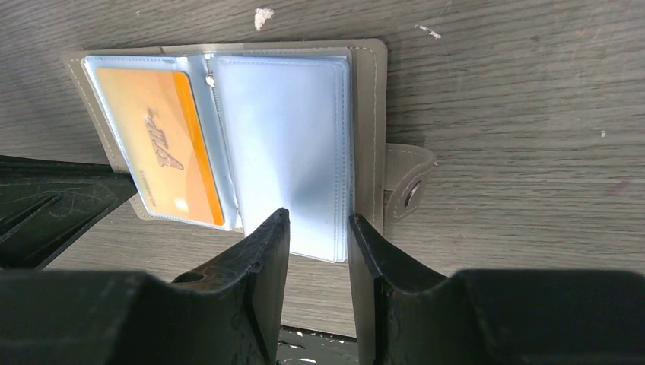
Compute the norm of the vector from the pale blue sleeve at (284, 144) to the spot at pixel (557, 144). 10.5 cm.
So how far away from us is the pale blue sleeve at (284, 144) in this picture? 14.0 cm.
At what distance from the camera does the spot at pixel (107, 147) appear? 19.0 cm.
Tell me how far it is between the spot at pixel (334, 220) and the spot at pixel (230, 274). 7.8 cm.
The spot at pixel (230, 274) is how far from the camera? 7.9 cm.
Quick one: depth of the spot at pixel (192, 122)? 15.3 cm.
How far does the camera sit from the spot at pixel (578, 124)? 11.4 cm.
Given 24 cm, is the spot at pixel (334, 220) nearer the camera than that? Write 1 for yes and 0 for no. 1
